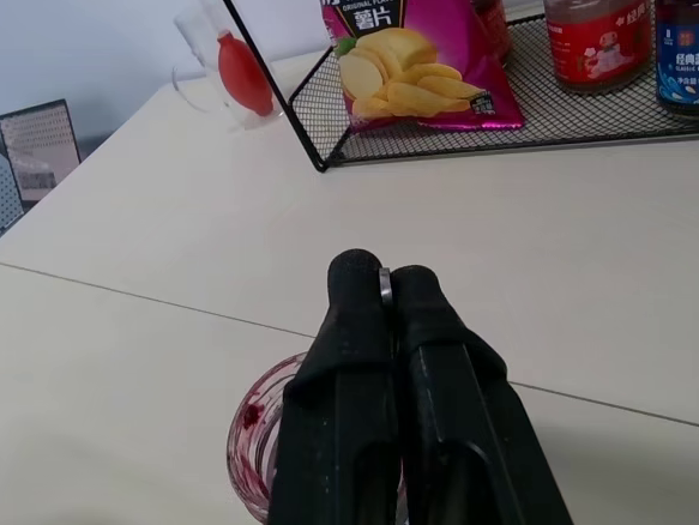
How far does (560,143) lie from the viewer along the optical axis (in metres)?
0.295

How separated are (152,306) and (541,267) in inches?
10.99

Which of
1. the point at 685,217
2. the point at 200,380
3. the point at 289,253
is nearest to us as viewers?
the point at 685,217

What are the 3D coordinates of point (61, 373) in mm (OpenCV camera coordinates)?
(-217, 84, 348)

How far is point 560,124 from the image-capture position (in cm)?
30.6

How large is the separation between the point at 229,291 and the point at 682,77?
0.979ft

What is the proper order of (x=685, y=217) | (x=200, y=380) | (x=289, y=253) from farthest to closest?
(x=289, y=253), (x=200, y=380), (x=685, y=217)

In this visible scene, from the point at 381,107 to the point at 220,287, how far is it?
17.6cm

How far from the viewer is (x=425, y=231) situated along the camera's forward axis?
0.978ft

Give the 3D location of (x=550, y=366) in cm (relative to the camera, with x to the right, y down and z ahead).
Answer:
(8.8, 4.5, 20.9)

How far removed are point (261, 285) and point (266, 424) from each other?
182 mm

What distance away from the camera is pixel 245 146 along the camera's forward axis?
492 millimetres

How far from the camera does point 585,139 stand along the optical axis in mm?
285

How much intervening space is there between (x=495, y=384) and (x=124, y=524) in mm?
246

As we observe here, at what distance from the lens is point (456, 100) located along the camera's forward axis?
0.318 metres

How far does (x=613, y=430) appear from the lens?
0.599ft

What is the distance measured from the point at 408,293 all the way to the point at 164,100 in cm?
76.5

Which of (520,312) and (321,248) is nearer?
(520,312)

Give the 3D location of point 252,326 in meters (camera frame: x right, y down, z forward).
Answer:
(-0.062, 0.041, 0.301)

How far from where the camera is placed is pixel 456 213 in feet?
0.975

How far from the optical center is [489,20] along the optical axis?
35.2 centimetres

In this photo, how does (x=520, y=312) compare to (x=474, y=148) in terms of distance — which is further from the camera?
(x=474, y=148)

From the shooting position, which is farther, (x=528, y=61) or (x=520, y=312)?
(x=528, y=61)
